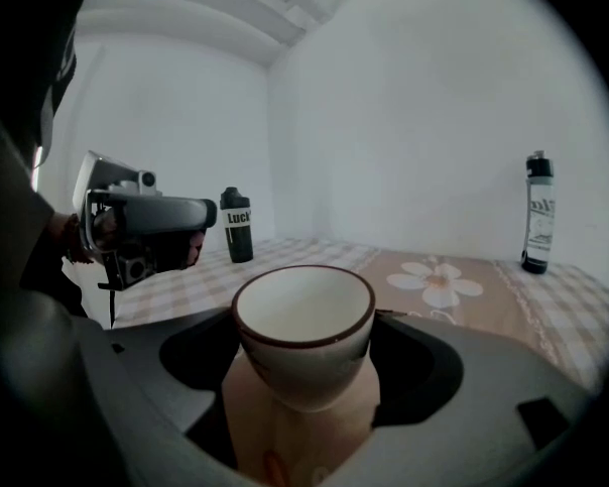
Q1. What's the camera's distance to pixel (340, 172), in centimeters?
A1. around 49.6cm

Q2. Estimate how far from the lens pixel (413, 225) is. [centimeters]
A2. around 37.5cm

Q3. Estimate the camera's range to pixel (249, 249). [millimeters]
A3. around 431mm

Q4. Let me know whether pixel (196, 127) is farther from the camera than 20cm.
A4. yes

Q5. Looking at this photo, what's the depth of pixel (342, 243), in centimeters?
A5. around 52.6cm

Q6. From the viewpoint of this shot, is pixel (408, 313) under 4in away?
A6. no

